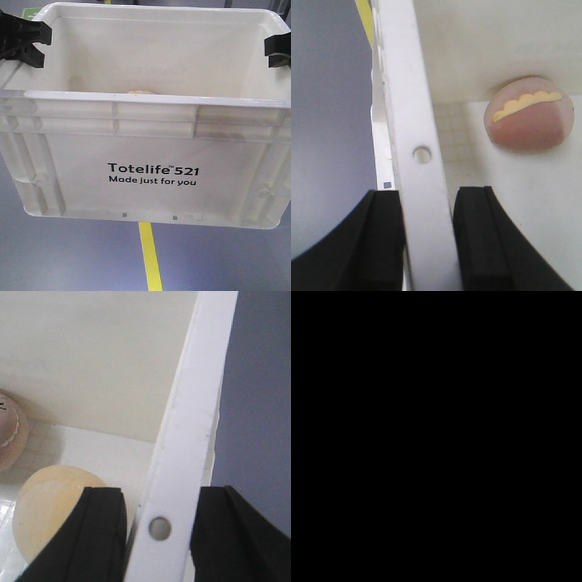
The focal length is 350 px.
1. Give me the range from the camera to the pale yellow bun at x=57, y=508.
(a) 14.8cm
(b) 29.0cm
(b) 29.0cm
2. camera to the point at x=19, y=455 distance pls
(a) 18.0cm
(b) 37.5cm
(b) 37.5cm
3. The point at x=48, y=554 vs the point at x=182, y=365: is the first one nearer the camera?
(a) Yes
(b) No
(a) Yes
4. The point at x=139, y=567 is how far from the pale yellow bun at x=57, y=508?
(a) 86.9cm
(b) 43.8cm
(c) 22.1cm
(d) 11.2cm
(c) 22.1cm
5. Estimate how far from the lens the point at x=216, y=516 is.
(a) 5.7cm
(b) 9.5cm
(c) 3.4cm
(b) 9.5cm
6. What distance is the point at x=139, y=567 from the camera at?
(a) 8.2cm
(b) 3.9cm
(a) 8.2cm
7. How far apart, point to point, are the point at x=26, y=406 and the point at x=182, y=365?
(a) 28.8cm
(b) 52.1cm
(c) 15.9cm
(a) 28.8cm
